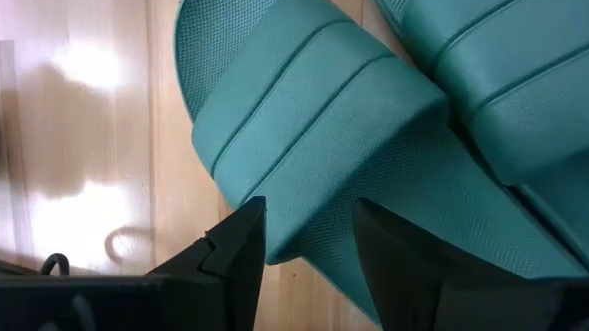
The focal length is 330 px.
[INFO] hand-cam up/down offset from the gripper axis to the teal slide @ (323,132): Up 0.019 meters
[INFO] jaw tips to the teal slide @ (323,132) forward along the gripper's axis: 0.030 meters
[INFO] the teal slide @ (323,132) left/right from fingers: Right 0.007 meters
